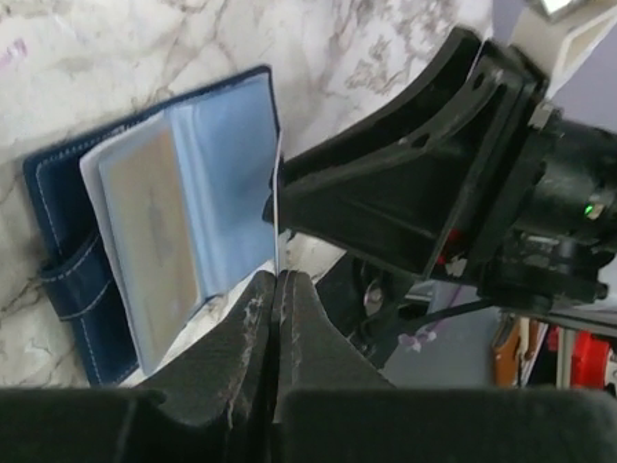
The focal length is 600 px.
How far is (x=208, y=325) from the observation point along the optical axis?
0.311 metres

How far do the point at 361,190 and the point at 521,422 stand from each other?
23.3 centimetres

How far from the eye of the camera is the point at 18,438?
32 millimetres

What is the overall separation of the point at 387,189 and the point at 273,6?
0.428 ft

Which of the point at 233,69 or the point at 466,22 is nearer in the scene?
the point at 233,69

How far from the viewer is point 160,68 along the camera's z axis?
26.0 centimetres

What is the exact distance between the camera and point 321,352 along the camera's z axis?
9.2 cm

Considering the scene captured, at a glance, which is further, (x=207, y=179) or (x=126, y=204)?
(x=207, y=179)

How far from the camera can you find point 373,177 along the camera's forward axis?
0.852ft

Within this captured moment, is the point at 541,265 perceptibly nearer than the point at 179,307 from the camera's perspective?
No

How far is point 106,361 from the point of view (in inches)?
9.55

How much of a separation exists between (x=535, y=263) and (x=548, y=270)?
0.034 feet

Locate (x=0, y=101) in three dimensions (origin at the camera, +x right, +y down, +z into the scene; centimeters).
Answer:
(-10.6, -4.5, 20.2)

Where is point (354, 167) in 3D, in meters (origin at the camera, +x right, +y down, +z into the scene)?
(0.020, -0.028, 0.259)

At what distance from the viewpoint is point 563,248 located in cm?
42.1

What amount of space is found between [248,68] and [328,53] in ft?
0.265

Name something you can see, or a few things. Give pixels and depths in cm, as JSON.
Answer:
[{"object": "holder", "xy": [164, 222], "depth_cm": 25.5}]

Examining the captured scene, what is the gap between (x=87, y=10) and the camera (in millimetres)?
225
